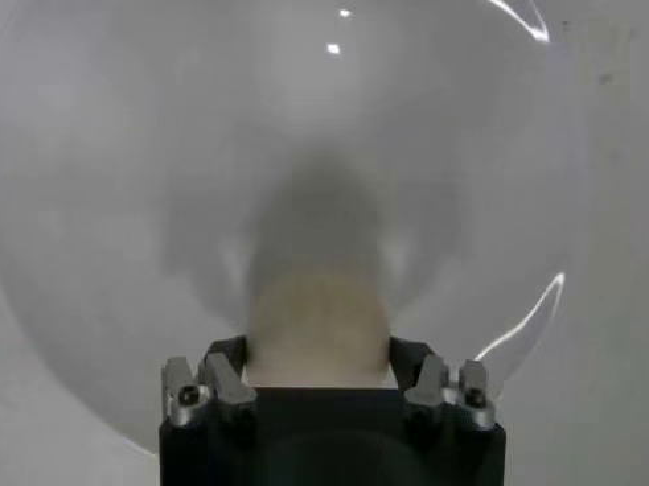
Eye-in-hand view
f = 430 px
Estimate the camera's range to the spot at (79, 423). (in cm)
22.8 centimeters

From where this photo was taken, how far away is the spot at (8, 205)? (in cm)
21.0 centimeters

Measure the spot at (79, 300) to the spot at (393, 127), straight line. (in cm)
19.3 centimeters

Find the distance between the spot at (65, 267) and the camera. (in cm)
21.8 centimeters

